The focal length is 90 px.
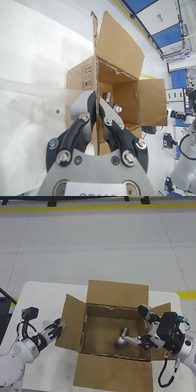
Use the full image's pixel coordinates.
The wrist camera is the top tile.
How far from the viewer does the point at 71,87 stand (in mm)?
311

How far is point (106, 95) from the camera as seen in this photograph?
385 mm

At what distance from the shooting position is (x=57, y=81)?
327 mm

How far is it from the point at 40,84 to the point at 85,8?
1599mm

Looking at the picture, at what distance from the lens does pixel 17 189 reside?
21.6cm

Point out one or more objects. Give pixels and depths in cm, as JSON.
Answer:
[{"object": "short silver metal cylinder", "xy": [107, 96], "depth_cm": 38.3}]

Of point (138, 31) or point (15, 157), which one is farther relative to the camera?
point (138, 31)

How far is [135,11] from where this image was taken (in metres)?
2.138

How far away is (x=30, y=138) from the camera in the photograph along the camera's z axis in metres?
0.255

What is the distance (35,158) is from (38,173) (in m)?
0.048

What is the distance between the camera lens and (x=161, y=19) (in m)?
2.381

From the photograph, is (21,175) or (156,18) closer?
(21,175)

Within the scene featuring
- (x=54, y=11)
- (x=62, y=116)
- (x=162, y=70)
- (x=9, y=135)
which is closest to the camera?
(x=9, y=135)

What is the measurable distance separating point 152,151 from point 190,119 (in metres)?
1.953

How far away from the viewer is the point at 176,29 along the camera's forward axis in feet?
9.050

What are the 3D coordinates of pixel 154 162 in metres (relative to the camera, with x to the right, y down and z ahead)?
(1.951, 2.235, 2.904)

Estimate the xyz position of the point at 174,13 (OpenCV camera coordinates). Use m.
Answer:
(2.098, -2.299, 2.111)

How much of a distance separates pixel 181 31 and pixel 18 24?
15.236 feet
